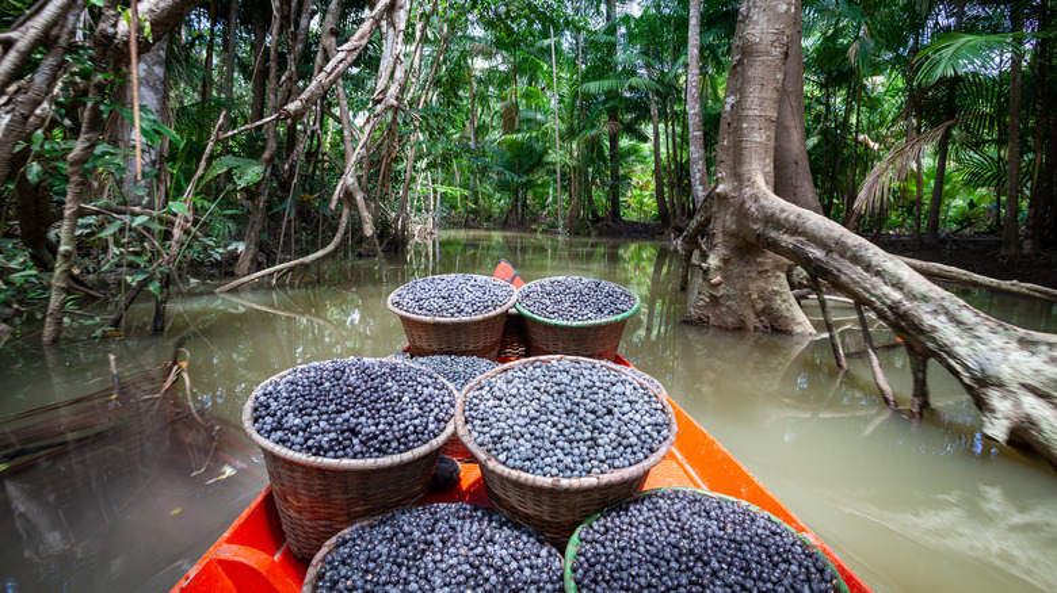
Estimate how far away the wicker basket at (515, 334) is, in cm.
303.9
